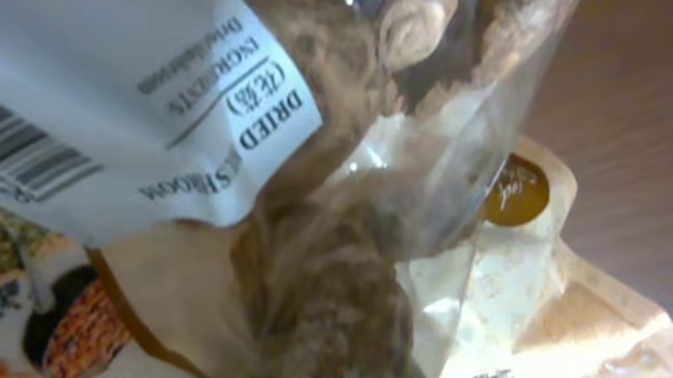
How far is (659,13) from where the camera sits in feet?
0.662

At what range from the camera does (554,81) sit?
0.677ft

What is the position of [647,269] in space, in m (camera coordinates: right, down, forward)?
(0.145, 0.038, 0.211)

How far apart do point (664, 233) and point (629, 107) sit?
0.199 feet

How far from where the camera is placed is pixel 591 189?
0.209 metres

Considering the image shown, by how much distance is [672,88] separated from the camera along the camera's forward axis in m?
0.204

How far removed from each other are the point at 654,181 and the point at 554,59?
72mm

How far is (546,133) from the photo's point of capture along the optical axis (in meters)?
0.209

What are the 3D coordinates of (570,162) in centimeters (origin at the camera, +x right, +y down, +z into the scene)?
(10.8, -1.2, 20.9)

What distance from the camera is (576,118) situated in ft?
0.681

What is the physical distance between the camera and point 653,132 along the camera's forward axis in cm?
20.6

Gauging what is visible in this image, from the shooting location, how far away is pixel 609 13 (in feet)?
0.666

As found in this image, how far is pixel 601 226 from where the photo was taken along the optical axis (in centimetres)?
21.1

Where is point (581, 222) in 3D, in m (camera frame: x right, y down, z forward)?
(0.115, 0.016, 0.211)

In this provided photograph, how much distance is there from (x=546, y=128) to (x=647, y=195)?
0.056 m
